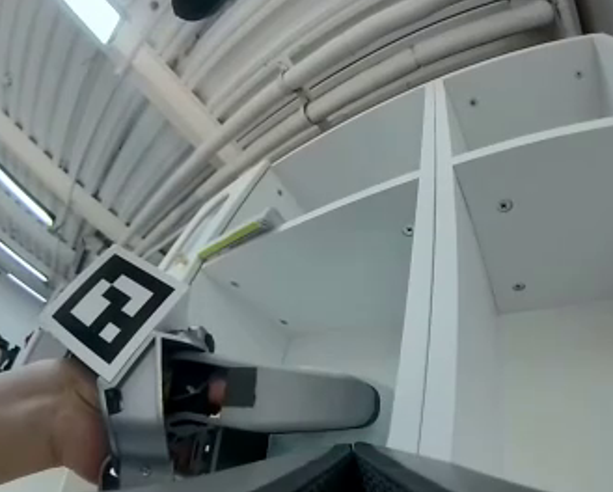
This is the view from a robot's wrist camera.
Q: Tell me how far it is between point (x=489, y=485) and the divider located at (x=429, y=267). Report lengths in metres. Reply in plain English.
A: The divider located at (x=429, y=267) lies at a distance from point (x=489, y=485) of about 0.125 metres.
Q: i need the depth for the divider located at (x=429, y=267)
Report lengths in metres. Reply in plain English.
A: Measured from the camera, the divider located at (x=429, y=267) is 0.161 metres away.
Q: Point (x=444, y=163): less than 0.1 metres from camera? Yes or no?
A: no
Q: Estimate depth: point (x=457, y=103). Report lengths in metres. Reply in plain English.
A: Relative to the camera, point (x=457, y=103) sits at a depth of 0.423 metres.
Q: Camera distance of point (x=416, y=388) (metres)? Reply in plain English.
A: The z-distance from the camera to point (x=416, y=388) is 0.114 metres.
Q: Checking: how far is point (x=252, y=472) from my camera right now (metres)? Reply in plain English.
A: Seen from the camera, point (x=252, y=472) lies at a depth of 0.073 metres.
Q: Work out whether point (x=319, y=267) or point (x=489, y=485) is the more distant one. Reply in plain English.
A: Of point (x=319, y=267) and point (x=489, y=485), the more remote from the camera is point (x=319, y=267).
